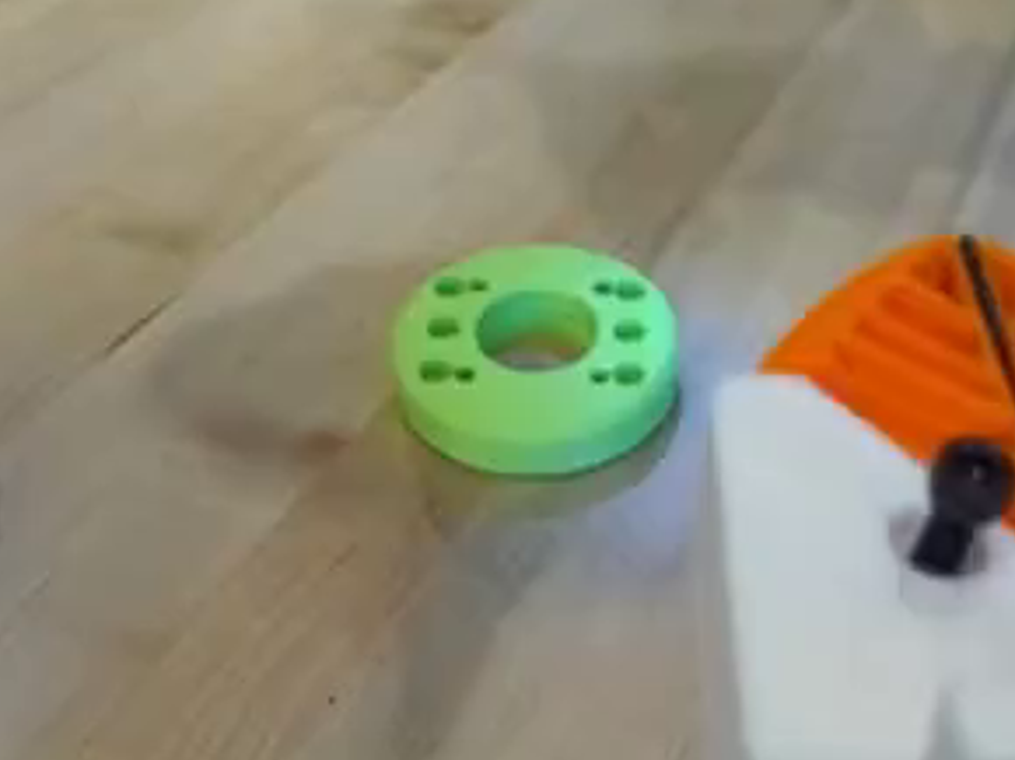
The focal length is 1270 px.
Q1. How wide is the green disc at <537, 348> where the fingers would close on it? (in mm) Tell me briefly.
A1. The physical width of the green disc at <537, 348> comes out to 84 millimetres.

